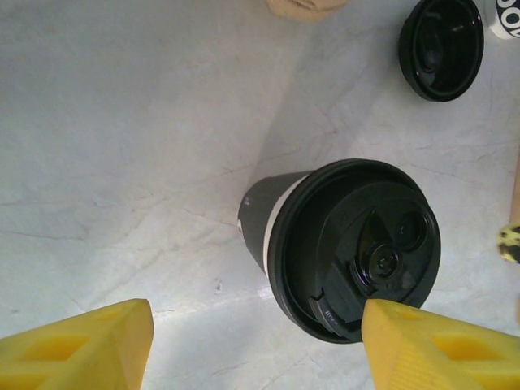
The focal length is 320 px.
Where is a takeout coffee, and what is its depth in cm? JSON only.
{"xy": [350, 244], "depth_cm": 13.4}
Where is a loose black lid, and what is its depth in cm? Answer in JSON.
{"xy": [442, 45], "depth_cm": 28.4}
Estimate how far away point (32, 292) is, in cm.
21.0
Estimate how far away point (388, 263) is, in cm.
13.9
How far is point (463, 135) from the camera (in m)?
0.32
